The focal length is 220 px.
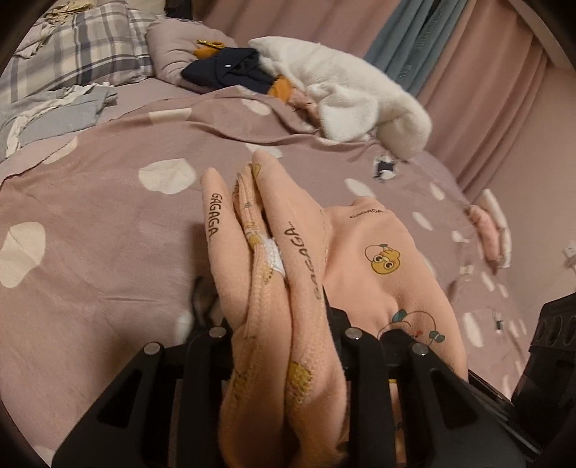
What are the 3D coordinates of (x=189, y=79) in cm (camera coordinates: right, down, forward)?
(-26.6, -41.9, 43.6)

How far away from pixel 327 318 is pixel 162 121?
1.117 ft

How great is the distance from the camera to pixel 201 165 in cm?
24.7

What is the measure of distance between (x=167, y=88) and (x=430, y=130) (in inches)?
28.22

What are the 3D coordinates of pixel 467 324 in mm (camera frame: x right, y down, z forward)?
(289, 143, 251)

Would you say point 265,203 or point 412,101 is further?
point 412,101

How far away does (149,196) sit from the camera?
0.177 metres

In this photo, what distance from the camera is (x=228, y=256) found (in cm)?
9.5

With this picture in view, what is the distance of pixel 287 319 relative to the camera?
7.9cm

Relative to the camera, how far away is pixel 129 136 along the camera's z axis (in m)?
0.217

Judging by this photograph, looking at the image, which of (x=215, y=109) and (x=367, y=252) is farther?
(x=215, y=109)

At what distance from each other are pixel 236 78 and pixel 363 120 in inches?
13.10

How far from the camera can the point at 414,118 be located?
0.437m

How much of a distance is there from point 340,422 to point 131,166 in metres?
0.271

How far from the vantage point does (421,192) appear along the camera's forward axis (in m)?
0.520

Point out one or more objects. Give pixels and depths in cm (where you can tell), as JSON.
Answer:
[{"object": "small peach garment", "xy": [360, 245], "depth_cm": 15.6}, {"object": "plaid pillow", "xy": [79, 58]}, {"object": "mauve bedspread", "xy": [90, 223]}]

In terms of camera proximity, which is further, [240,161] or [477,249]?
[477,249]

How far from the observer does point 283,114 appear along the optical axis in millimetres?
420
